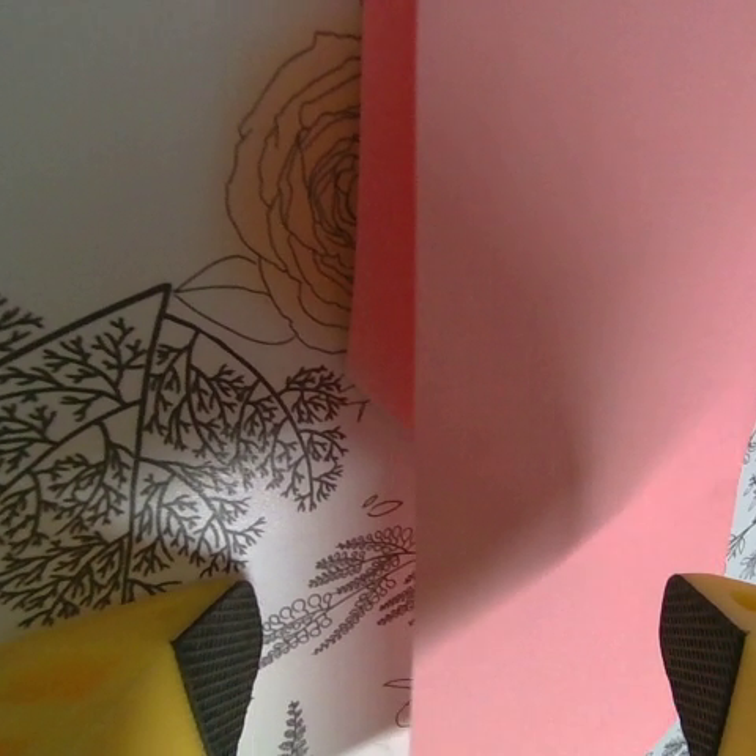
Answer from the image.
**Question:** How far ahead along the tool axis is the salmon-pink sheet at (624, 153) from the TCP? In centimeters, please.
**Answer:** roughly 3.3cm

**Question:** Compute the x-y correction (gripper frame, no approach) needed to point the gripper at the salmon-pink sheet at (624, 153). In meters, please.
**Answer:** right by 0.026m, up by 0.062m

